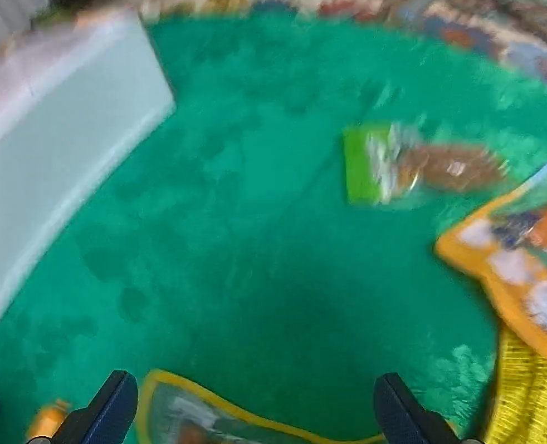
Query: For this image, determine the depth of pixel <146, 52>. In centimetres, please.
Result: 25.8 centimeters.
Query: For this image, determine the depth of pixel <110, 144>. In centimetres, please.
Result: 26.6 centimeters.
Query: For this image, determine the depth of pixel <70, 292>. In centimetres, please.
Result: 19.7 centimeters.
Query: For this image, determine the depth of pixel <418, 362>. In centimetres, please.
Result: 14.4 centimeters.
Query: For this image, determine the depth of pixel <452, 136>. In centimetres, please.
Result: 23.0 centimeters.
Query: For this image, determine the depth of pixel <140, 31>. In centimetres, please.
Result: 24.3 centimeters.
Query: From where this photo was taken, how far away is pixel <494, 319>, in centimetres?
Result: 14.9 centimeters.
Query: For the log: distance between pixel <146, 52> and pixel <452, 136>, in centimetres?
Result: 25.3 centimeters.
